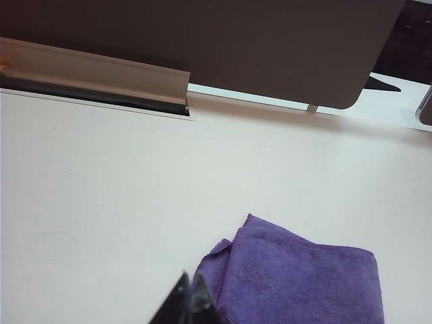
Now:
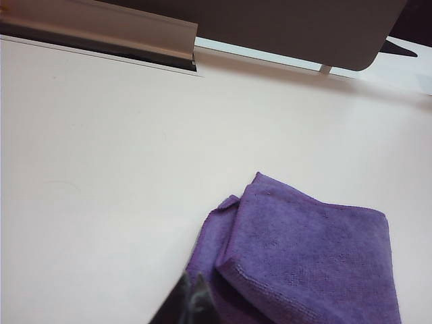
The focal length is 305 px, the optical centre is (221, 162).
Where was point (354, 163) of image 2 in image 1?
[342, 201]
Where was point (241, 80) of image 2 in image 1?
[232, 123]
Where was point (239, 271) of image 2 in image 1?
[230, 321]
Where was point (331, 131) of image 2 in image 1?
[320, 170]
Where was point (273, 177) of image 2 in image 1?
[264, 218]
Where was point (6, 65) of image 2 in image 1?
[7, 118]
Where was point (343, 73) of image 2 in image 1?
[329, 112]
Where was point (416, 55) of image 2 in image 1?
[399, 90]
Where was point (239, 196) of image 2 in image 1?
[231, 240]
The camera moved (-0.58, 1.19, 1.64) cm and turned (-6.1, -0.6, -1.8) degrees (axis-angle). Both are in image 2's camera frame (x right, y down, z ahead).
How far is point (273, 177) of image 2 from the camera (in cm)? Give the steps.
In image 1: (264, 218)
Lens distortion: small
With the camera's turn undone = (264, 218) rotated by (6.1, 0.6, 1.8) degrees = (265, 186)
Disparity in y = 186 - 177 = 9 px, too small to triangulate
Depth by eye ≈ 34.8 cm
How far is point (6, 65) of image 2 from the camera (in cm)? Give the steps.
In image 1: (7, 118)
Lens distortion: small
With the camera's turn undone = (7, 118) rotated by (6.1, 0.6, 1.8) degrees = (9, 78)
Disparity in y = 78 - 65 = 13 px
Pixels from centre = 78 - 162 = -84 px
Depth = (focal length × move down - pixels from centre × move ahead) / disparity = (305 × 1.19 - (-84) × 1.64) / 13 = (362.95 - (-137.76)) / 13 = 500.71 / 13 = 38.5 cm
